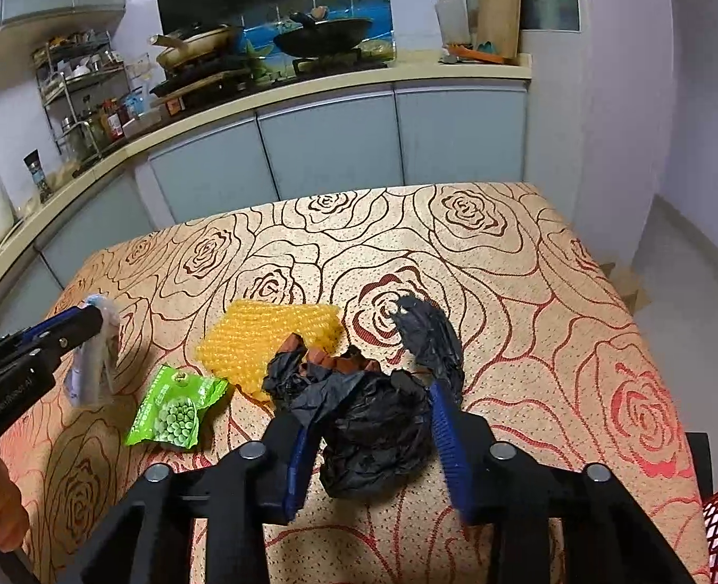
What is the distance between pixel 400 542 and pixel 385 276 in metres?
0.171

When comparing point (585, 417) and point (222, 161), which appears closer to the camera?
point (585, 417)

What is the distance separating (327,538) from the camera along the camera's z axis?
0.111 m

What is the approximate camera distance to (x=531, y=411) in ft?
0.455

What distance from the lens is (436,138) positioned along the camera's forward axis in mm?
812

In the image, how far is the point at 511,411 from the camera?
141mm

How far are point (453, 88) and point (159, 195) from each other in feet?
2.976

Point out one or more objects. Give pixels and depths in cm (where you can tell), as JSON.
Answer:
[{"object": "crumpled black plastic bag", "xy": [376, 429], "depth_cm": 10.2}, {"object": "yellow foam net", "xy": [275, 338]}, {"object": "green pea packet", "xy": [174, 413], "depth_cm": 15.0}]

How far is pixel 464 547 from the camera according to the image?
9.8 cm

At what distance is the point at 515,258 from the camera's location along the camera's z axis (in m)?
0.226

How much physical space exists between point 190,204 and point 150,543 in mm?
1028

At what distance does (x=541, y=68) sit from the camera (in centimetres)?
60.2

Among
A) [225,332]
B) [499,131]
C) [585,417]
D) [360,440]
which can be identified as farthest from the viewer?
[499,131]

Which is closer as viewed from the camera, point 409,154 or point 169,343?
point 169,343

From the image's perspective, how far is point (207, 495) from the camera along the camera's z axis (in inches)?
2.50

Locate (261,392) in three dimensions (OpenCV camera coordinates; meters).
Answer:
(-0.052, 0.051, 0.160)

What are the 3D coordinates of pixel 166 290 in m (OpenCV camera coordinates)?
(-0.184, -0.004, 0.274)

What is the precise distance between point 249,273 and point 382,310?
12.5 cm
